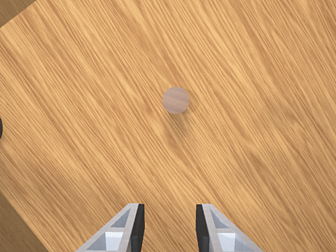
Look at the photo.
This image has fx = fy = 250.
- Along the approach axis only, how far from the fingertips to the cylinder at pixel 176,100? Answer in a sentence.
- The axial distance from the jaws to the cylinder at pixel 176,100 is 25.6 cm.
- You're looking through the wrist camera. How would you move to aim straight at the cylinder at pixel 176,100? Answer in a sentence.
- Aligning the claw with the cylinder at pixel 176,100 in the gripper's frame takes 0.8 cm to the right and 2.0 cm up.
